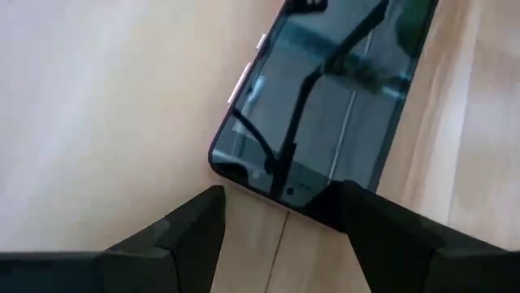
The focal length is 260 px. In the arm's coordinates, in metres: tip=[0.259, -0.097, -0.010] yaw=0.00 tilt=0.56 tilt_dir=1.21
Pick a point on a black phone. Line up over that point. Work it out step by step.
Black phone: at (304, 137)
Going straight down, the gripper lands at: (286, 195)
Offset right in the picture ≈ 0.008 m
Offset up in the picture ≈ 0.024 m
Picture right, in the arm's axes = (cos(yaw), sin(yaw)) = (cos(0.00), sin(0.00)) = (1.000, 0.000)
Picture up, in the arm's axes = (-sin(yaw), cos(yaw)) = (0.000, 1.000)
Move = offset right · picture right + offset up · picture up = 0.008 · (1.000, 0.000) + 0.024 · (0.000, 1.000) = (0.008, 0.024) m
Goal = tip + move = (0.259, -0.097) + (0.008, 0.024) = (0.267, -0.073) m
Length of the move = √(0.008² + 0.024²) = 0.025 m
Already lined up (within 0.02 m)? 0.025 ≥ 0.02, so no
